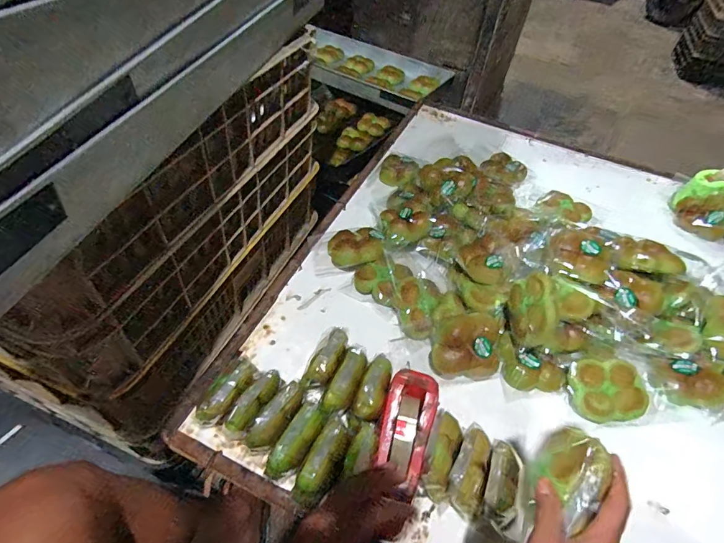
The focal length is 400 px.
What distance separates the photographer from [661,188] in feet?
3.70

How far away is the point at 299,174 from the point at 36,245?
55.3 centimetres

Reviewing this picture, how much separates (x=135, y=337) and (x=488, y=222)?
2.212ft

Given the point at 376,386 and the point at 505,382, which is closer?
the point at 376,386

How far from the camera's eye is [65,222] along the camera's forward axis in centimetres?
28.7

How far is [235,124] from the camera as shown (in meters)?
0.53

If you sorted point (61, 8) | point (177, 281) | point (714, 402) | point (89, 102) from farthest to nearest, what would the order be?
point (714, 402) > point (177, 281) > point (89, 102) > point (61, 8)

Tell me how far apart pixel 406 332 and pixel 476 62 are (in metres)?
1.23

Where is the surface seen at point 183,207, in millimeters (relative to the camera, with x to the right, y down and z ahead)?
(-216, -77, 483)

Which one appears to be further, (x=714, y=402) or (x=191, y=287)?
(x=714, y=402)

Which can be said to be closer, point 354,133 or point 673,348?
point 673,348

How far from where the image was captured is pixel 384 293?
0.75 meters

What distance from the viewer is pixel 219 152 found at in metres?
0.51

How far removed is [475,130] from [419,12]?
1257 mm

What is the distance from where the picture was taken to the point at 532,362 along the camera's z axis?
68.4 centimetres

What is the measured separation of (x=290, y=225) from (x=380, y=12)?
1799 millimetres

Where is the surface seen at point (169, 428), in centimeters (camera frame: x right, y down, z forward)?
(-29.1, 23.8, 60.4)

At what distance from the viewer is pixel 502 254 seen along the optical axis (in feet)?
2.41

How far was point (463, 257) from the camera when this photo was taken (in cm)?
76.9

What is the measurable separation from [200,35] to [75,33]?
14.7 cm

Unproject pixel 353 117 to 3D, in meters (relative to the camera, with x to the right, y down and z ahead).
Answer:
(-0.034, -0.608, 1.579)

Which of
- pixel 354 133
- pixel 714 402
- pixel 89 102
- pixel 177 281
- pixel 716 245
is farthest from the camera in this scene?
pixel 354 133

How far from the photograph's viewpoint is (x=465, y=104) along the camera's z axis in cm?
158.8
